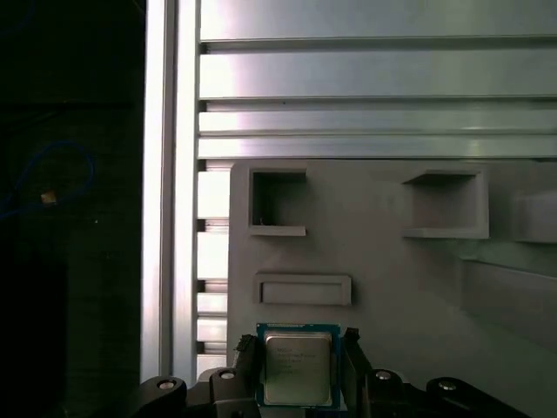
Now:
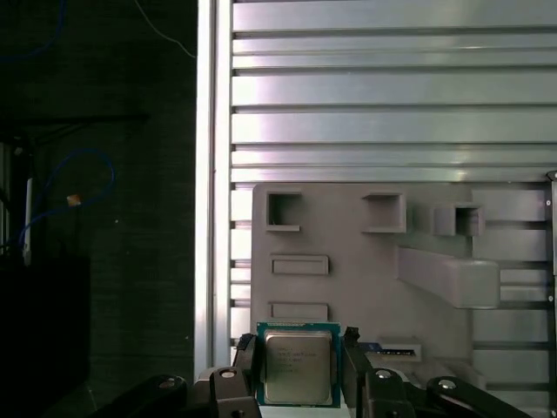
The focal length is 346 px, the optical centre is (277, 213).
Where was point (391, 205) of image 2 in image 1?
[454, 194]
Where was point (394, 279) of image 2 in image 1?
[455, 312]
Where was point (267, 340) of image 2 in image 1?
on the gripper
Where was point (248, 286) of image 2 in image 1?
[223, 322]
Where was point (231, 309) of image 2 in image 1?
[197, 357]
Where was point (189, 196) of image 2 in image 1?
hidden
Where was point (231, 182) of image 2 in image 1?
[197, 159]
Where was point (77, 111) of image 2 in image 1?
[52, 100]
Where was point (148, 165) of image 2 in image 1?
[131, 158]
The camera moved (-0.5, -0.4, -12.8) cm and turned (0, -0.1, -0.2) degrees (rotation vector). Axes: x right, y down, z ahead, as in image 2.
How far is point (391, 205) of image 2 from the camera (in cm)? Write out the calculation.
In image 1: (454, 194)
Lens distortion: small
Without the rotation = (454, 194) rotated by (0, 0.1, 0.2) degrees = (455, 195)
Parallax in x = 455 - 391 = 64 px
Pixels from centre = 455 - 277 = 178 px
Depth = (focal length * move right - pixels from centre * move ahead) / parallax = (346 * (-0.5) - 178 * (-12.8)) / 64 = (-173 - (-2278.4)) / 64 = 2105.4 / 64 = 32.9 cm
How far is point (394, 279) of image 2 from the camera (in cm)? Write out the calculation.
In image 1: (455, 312)
Lens distortion: small
Without the rotation = (455, 312) rotated by (0, 0.1, 0.2) degrees = (455, 313)
Parallax in x = 455 - 394 = 61 px
Pixels from centre = 455 - 277 = 178 px
Depth = (focal length * move right - pixels from centre * move ahead) / parallax = (346 * (-0.5) - 178 * (-12.8)) / 61 = (-173 - (-2278.4)) / 61 = 2105.4 / 61 = 34.5 cm
